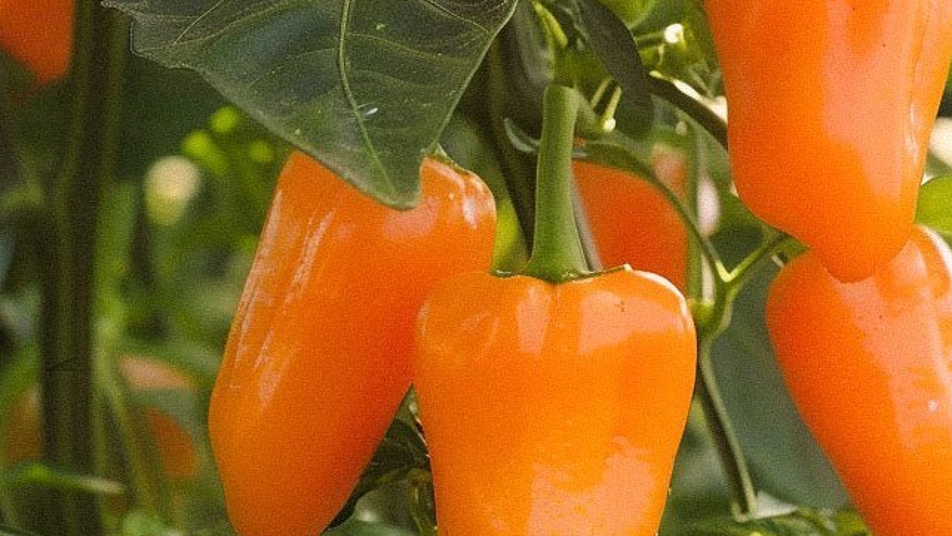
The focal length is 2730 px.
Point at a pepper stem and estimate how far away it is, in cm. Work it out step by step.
Position in the image: (556, 193)
Edge pixels: (555, 281), (558, 85)
Size in the image = √((558 - 555)² + (281 - 85)²) = 196 px
Actual size ≈ 3.3 cm
Distance = focal length × actual size / size in the image = 2730 × 3.3 / 196 = 46.0 cm
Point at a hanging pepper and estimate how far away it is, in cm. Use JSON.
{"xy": [550, 463], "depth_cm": 42.9}
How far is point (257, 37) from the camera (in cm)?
40.4
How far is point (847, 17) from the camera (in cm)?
43.6
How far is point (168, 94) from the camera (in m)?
0.628
